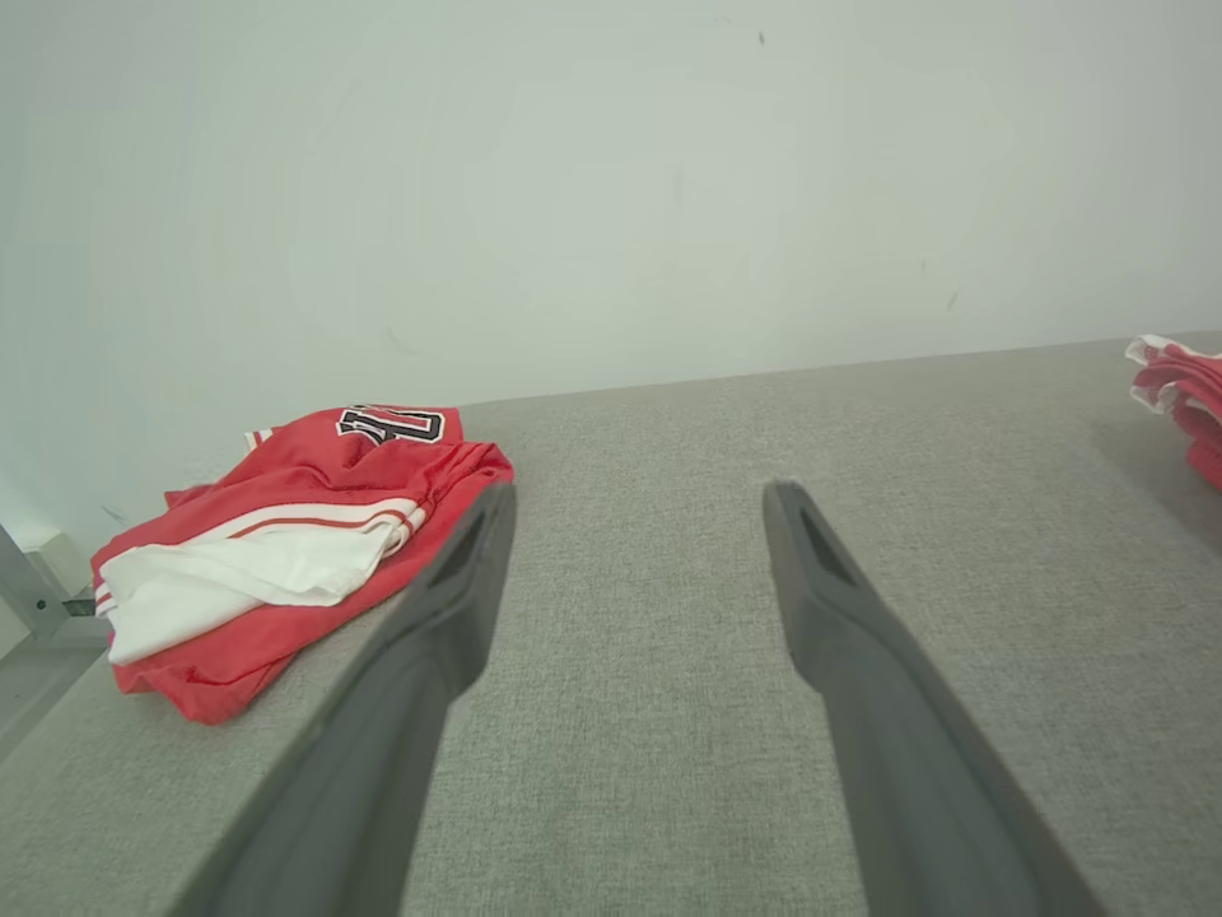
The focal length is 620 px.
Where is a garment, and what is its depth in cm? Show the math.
Position in the image: (278, 549)
Opposite edges: (113, 670), (454, 412)
Span in pixels = sqrt((454 - 113)**2 + (670 - 412)**2) = 428 px
True span ~ 21.4 cm
Depth = focal length * true span / span in pixels = 620 * 21.4 / 428 = 31.0 cm
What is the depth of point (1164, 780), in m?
0.18
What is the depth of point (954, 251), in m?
0.59
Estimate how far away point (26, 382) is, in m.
0.70
